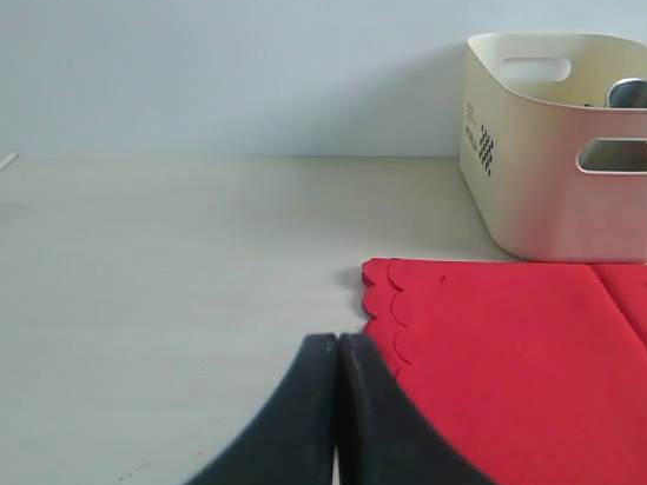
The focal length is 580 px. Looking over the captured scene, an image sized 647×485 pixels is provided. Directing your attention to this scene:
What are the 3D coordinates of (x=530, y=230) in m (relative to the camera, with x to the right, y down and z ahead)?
(0.164, -0.010, 0.457)

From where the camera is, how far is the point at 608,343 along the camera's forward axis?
15.21 inches

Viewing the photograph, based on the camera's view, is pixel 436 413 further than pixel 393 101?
No

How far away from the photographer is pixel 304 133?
0.643 meters

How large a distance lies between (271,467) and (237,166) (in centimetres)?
59.0

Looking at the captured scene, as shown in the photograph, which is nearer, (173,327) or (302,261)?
(173,327)

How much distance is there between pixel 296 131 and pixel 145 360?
13.11 inches

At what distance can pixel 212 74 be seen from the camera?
0.606 metres

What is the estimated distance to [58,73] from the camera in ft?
2.003

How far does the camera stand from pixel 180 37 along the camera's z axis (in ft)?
1.915

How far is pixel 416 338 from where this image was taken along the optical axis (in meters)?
0.396

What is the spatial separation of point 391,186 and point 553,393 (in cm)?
29.4

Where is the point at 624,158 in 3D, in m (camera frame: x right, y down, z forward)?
(0.241, -0.068, 0.462)

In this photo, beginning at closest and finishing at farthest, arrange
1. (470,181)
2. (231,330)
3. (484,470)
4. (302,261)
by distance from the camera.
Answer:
(484,470) → (231,330) → (302,261) → (470,181)

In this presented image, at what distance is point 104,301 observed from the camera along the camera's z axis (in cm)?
44.5

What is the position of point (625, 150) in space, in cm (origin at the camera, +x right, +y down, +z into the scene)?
(24.1, -7.4, 45.9)

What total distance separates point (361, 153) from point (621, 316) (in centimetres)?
33.3

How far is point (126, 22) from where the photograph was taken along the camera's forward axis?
577 mm

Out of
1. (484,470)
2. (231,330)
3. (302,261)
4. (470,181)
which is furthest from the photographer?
(470,181)

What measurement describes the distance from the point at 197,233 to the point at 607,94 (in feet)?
1.282

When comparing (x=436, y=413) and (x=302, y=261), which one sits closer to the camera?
(x=436, y=413)

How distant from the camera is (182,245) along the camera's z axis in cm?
50.9

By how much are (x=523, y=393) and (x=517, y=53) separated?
367mm
